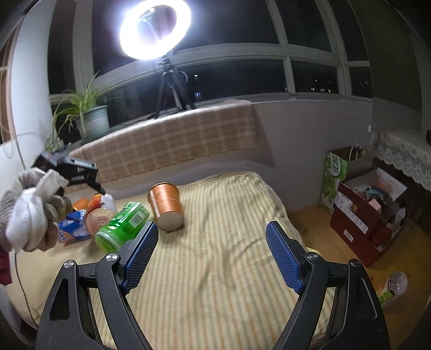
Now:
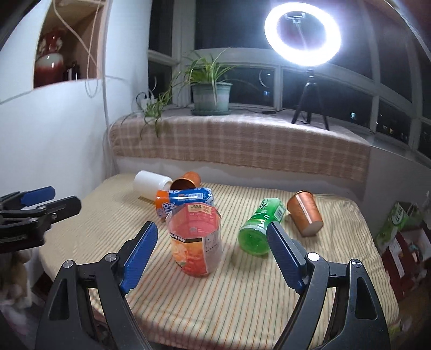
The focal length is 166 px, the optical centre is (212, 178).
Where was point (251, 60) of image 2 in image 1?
[144, 70]
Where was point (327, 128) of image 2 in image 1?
[193, 108]
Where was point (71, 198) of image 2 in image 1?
moved
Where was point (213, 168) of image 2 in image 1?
hidden
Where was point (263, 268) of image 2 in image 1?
hidden
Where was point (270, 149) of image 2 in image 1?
[133, 153]
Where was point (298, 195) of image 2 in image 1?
[151, 190]
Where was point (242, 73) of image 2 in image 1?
[140, 86]
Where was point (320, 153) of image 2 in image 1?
[186, 136]
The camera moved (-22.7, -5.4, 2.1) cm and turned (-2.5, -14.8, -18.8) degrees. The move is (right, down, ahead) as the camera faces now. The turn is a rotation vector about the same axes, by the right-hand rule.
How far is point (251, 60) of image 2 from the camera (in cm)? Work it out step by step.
In image 1: (144, 70)
Lens distortion: too large to triangulate
Depth by eye ≈ 89.4 cm
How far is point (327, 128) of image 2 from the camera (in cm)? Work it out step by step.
In image 1: (193, 108)
Lens distortion: too large to triangulate
Depth by eye ≈ 40.0 cm
